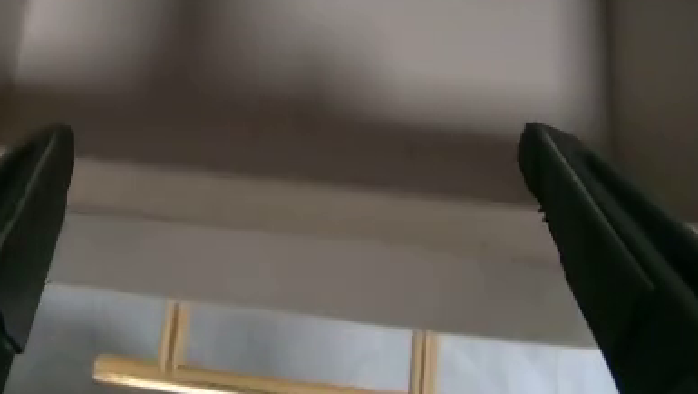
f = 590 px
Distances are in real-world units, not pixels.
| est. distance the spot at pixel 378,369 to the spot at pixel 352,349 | 3 cm. |
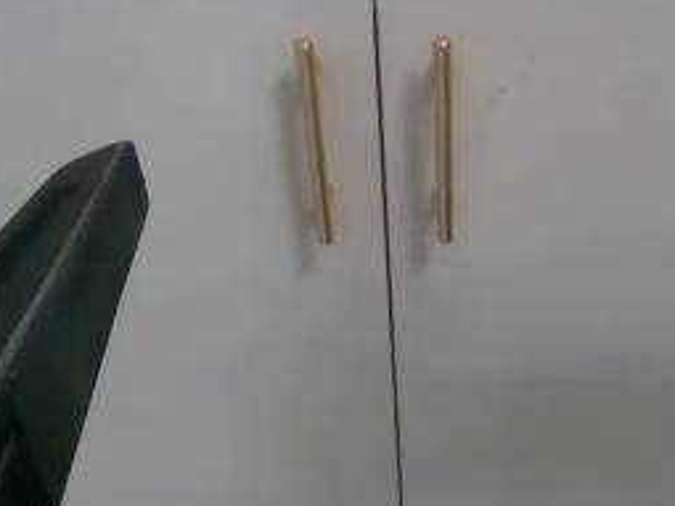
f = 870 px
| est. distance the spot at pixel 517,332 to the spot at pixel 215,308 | 23 cm. |
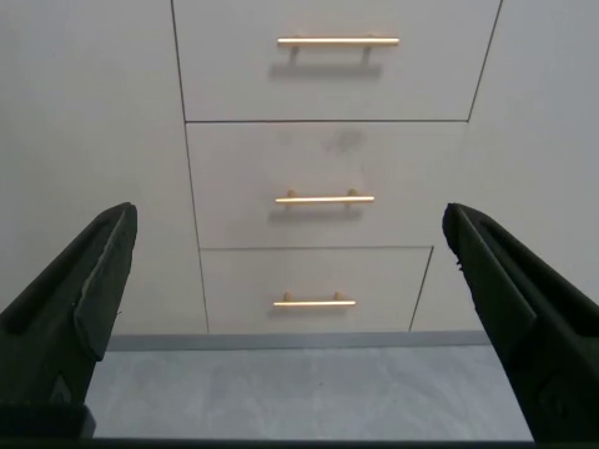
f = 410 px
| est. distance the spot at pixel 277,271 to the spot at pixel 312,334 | 22 cm. |
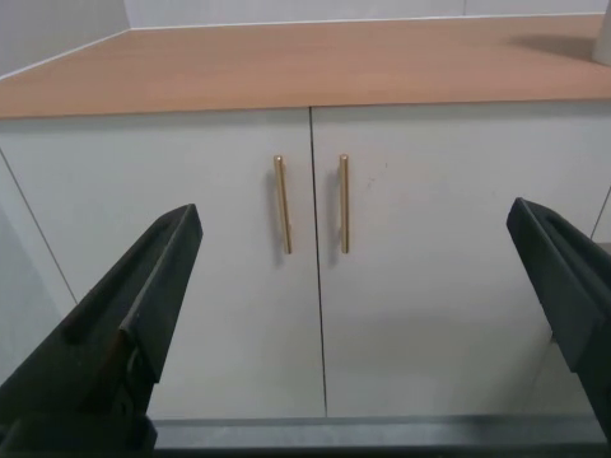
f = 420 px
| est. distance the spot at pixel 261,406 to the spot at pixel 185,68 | 64 cm. |
